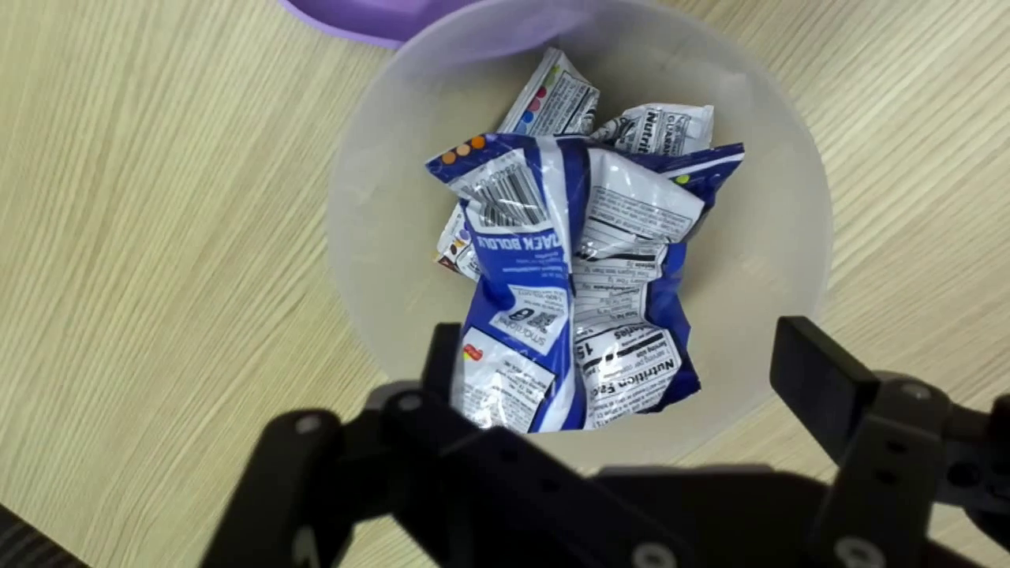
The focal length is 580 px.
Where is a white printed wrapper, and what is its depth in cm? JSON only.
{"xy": [660, 128], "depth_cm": 25.7}
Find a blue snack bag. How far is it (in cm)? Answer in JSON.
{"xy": [517, 176], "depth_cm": 21.4}
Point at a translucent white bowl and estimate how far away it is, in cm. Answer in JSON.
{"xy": [643, 50], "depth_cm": 27.4}
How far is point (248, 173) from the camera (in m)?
0.349
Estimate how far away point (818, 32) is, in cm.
25.6
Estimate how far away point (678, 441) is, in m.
0.251
